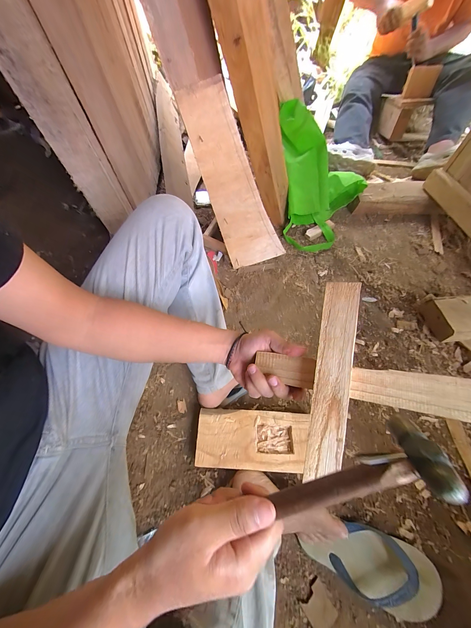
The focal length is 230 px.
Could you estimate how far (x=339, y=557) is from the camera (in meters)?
0.432

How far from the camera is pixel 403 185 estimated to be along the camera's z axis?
37.03 inches

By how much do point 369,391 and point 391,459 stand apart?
114mm

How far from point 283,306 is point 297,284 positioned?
98mm

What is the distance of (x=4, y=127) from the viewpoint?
1.367 meters

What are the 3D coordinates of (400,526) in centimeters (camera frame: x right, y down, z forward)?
(32.8, 42.4, 45.6)

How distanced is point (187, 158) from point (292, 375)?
45.31 inches

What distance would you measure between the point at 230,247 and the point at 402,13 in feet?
5.151

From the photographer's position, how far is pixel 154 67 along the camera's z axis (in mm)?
1098

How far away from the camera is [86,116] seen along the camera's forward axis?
52.4 cm

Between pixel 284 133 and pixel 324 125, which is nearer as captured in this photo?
pixel 284 133

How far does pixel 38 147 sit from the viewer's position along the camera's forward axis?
4.591 feet

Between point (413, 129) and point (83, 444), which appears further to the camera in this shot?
point (413, 129)

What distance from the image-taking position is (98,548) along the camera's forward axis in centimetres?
25.4

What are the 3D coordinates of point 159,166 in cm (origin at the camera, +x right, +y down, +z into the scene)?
(-34.0, -66.3, 102.7)

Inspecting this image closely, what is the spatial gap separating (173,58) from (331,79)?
1699 millimetres

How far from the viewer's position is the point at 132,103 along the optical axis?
2.556ft

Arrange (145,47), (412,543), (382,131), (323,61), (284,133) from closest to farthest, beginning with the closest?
(412,543) < (284,133) < (145,47) < (382,131) < (323,61)

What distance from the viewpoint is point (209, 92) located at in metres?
0.454

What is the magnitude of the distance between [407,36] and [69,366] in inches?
84.62

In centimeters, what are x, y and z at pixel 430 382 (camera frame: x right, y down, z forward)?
(20.1, 7.1, 23.6)

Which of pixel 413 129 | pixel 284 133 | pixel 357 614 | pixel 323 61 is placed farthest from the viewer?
pixel 323 61

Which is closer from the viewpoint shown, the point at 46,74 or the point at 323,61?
the point at 46,74
